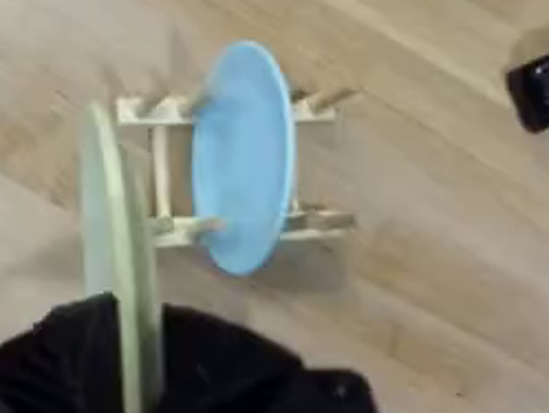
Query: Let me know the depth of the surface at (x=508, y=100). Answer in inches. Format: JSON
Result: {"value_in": 21.2}
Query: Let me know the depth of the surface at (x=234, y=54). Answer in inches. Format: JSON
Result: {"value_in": 16.1}
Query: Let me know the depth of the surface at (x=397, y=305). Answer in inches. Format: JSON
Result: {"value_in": 19.9}
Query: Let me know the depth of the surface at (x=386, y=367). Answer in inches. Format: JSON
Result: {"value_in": 19.7}
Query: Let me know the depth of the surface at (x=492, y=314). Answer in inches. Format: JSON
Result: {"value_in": 20.7}
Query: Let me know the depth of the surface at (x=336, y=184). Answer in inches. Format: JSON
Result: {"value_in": 19.6}
